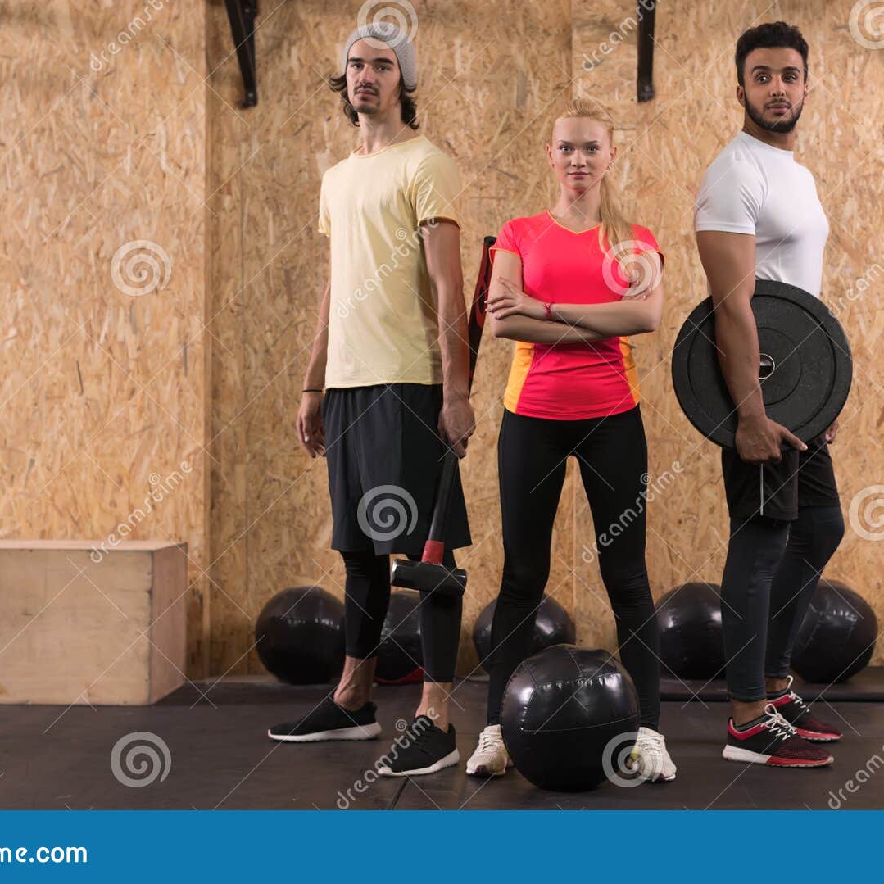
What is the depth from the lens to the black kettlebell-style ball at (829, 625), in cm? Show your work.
Opposite edges: (844, 584), (808, 683)
True span across the line of sight ~ 31.1 cm
Span in the image = sqrt((844 - 808)**2 + (683 - 584)**2) = 105 px
Focal length ~ 1150 px
Depth = focal length * true span / span in the image = 1150 * 31.1 / 105 = 340.6 cm
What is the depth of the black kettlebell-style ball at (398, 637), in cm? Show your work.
Opposite edges: (398, 590), (398, 684)
True span across the line of sight ~ 28.6 cm
Span in the image = 684 - 590 = 94 px
Depth = focal length * true span / span in the image = 1150 * 28.6 / 94 = 349.9 cm
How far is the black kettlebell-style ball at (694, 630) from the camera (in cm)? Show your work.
Opposite edges: (686, 582), (693, 680)
True span across the line of sight ~ 29.1 cm
Span in the image = sqrt((693 - 686)**2 + (680 - 582)**2) = 98 px
Depth = focal length * true span / span in the image = 1150 * 29.1 / 98 = 341.5 cm
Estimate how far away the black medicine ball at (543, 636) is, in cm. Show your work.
Opposite edges: (472, 639), (570, 615)
True span across the line of sight ~ 29.8 cm
Span in the image = sqrt((570 - 472)**2 + (639 - 615)**2) = 101 px
Depth = focal length * true span / span in the image = 1150 * 29.8 / 101 = 339.3 cm
